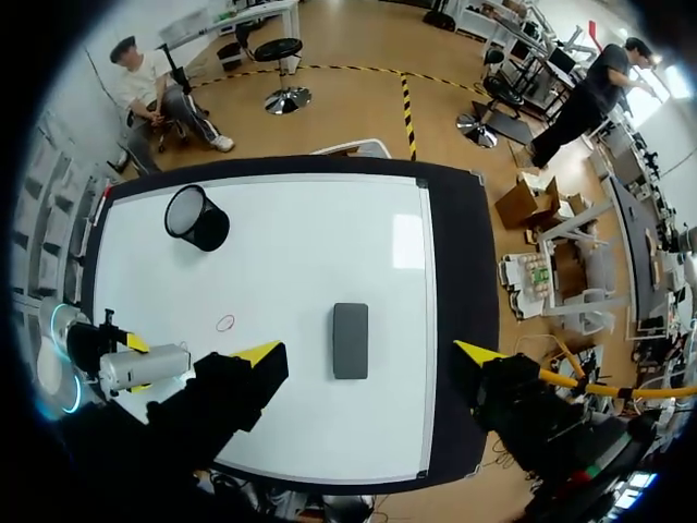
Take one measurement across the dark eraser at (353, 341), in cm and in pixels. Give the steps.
Actual span ≈ 4.8 cm
Endpoints: (332, 341), (367, 341)
Span in pixels = 367 − 332 = 35 px
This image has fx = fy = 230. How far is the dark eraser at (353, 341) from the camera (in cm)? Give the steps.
Distance = focal length × actual span ÷ span in pixels = 230 × 4.8 ÷ 35 = 31.5 cm
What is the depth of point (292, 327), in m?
0.336
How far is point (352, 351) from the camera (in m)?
0.302
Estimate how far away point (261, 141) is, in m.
1.302
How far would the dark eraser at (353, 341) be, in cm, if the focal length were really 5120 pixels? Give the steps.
Distance = focal length × actual span ÷ span in pixels = 5120 × 4.8 ÷ 35 = 702.2 cm
